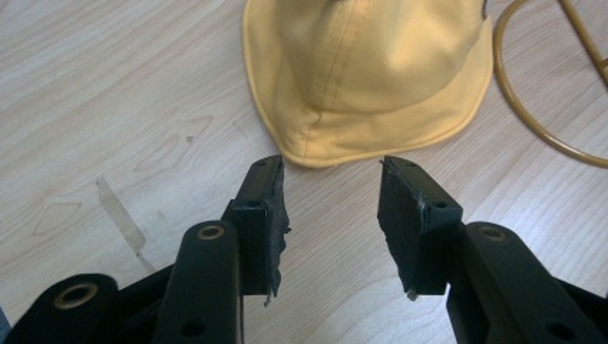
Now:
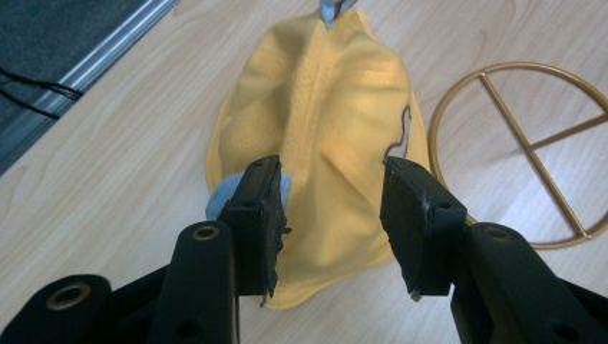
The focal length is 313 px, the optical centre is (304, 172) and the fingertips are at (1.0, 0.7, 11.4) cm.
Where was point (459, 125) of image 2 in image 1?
[528, 31]
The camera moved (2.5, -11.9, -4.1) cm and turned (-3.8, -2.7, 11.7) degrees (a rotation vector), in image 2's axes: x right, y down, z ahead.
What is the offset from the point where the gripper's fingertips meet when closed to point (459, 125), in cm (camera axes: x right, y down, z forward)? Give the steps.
Match in image 1: (528, 31)
Lens distortion: small
With the camera's turn undone = (528, 31) rotated by (3.8, 2.7, -11.7) degrees = (522, -48)
Shift in y = -48 - 125 = -173 px
Pixels from centre = -48 - 172 = -220 px
Depth = (focal length · move down - pixels from centre · move ahead) / shift = (313 · (-11.9) - (-220) · (-4.1)) / (-173) = (-3724.7 - 902) / (-173) = -4626.7 / (-173) = 26.7 cm
Right of the camera ≈ 13.4 cm
Down from the camera ≈ -4.0 cm
From the fingertips = (right, down, depth) - fingertips = (13.4, -4.0, 26.7) - (1.0, 0.7, 11.4) = (12.4, -4.7, 15.3) cm
Between the fingers? no
